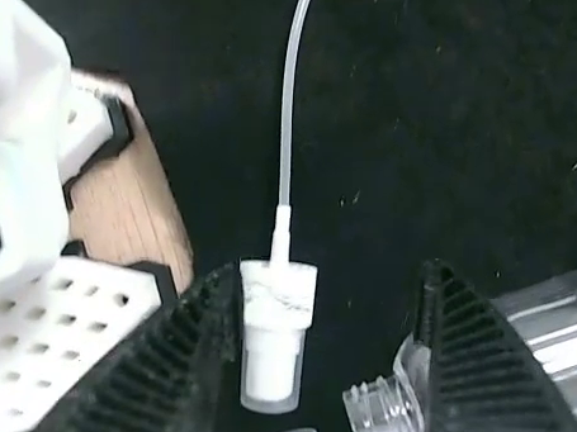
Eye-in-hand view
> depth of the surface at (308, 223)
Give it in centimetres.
18.1
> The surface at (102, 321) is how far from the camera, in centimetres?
16.2
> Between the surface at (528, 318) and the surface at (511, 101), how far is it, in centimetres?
6.8
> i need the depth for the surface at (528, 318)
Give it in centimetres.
16.9
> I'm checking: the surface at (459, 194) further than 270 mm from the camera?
No
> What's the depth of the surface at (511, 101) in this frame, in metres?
0.183
